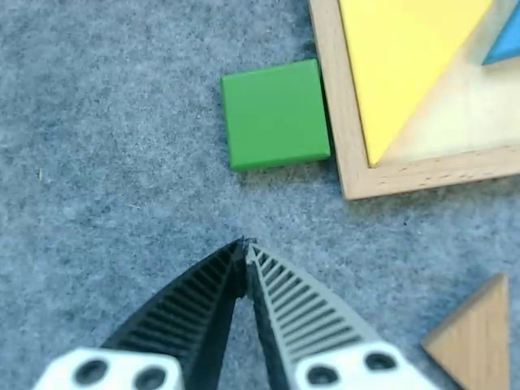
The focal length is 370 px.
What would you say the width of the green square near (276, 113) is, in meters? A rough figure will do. Around 0.03 meters, I'd say.
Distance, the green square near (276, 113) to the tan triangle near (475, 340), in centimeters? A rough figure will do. It's about 10 centimeters.
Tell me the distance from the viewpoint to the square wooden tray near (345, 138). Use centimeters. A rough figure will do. The camera is 12 centimeters from the square wooden tray near (345, 138).
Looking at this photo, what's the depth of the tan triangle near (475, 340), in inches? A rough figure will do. 4 inches, roughly.
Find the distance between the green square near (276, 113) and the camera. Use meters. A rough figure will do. It's about 0.12 meters away.
